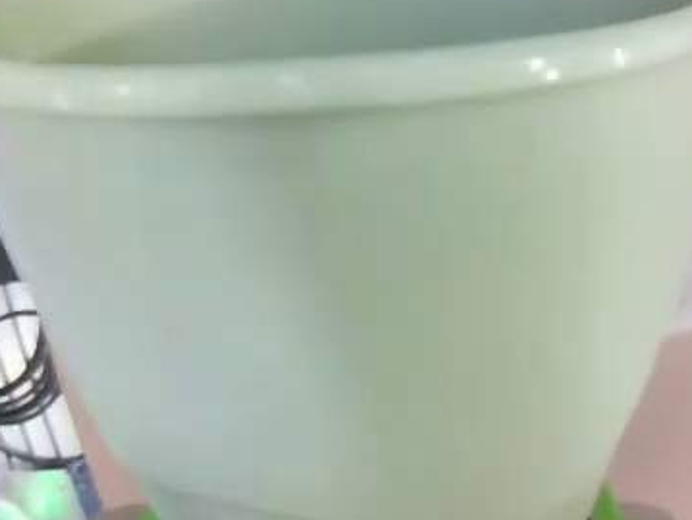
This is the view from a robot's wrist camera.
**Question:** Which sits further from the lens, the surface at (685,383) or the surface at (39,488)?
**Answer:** That's the surface at (39,488).

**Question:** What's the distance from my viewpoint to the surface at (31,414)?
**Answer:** 565 mm or so.

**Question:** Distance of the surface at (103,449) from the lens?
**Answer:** The depth is 391 mm.

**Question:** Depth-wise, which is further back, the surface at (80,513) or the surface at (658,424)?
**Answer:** The surface at (80,513) is farther.

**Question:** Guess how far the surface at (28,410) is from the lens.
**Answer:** Maybe 562 mm.

